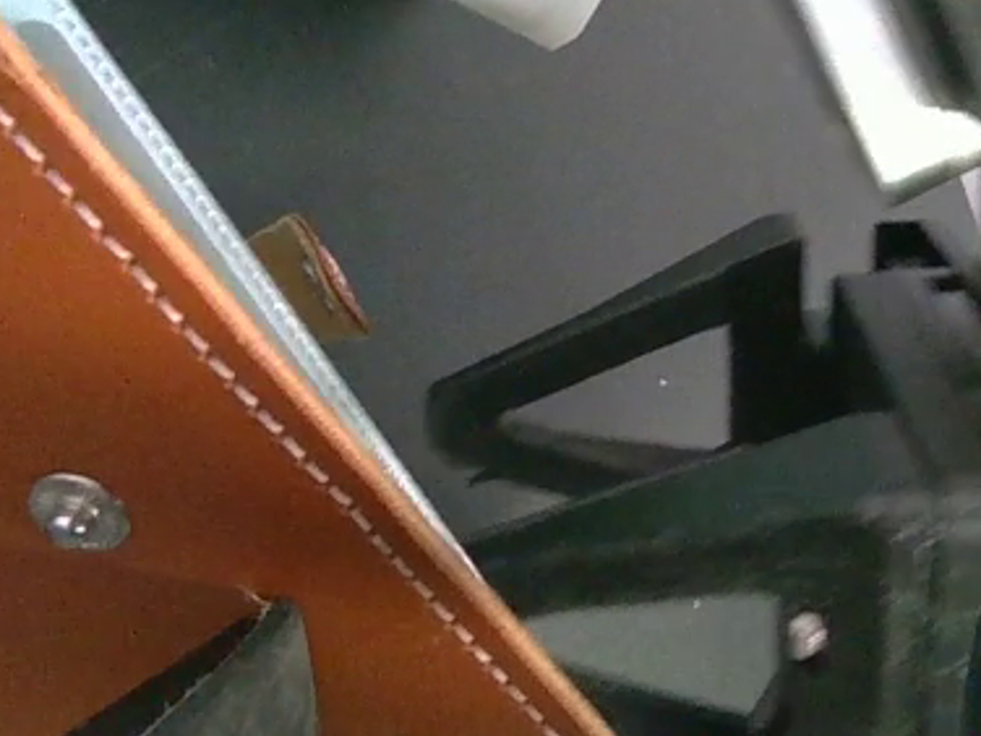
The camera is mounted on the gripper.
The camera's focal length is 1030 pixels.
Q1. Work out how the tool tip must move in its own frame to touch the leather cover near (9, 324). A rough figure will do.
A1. Travel 5 cm to the left, 4 cm up and 0 cm back.

